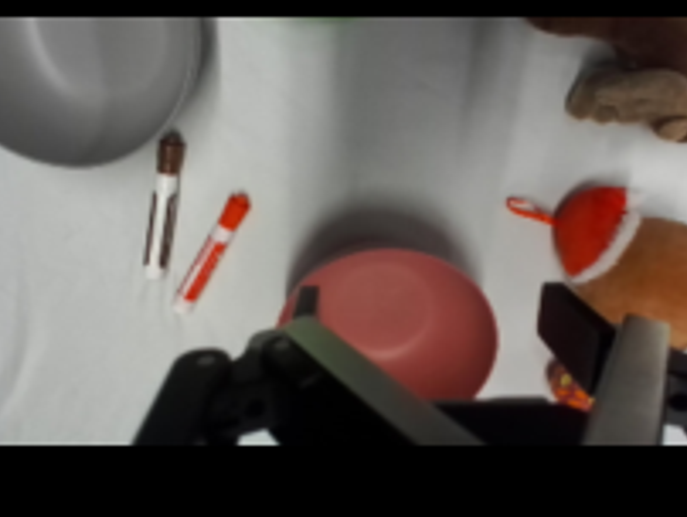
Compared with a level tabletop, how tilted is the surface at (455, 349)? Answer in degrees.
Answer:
50
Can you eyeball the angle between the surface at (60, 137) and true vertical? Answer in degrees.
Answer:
18
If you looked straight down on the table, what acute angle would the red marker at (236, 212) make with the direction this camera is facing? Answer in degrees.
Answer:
29
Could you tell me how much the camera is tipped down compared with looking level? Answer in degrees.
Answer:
66
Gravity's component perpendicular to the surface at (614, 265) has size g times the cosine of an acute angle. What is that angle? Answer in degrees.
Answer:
43
